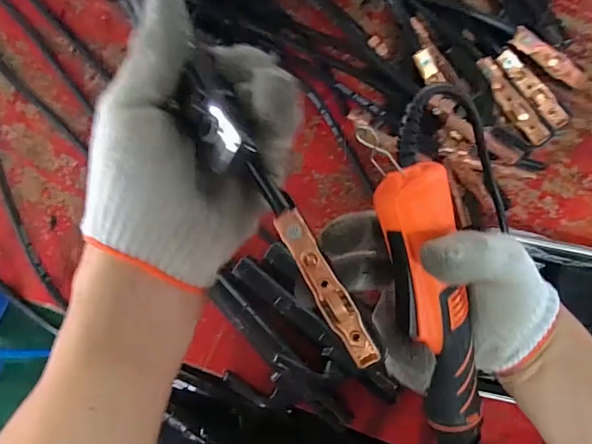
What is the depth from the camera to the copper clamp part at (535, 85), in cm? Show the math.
Opposite edges: (501, 52), (564, 126)
Physical size across the view ≈ 9.5 cm
Size in pixels = √((564 - 501)² + (126 - 52)²) = 97 px
Focal length ≈ 440 px
Depth = focal length × physical size / size in pixels = 440 × 9.5 / 97 = 43.1 cm
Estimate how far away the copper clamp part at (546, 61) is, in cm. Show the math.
Opposite edges: (515, 33), (582, 83)
Physical size across the view ≈ 8.3 cm
Size in pixels = √((582 - 515)² + (83 - 33)²) = 84 px
Depth = focal length × physical size / size in pixels = 440 × 8.3 / 84 = 43.5 cm
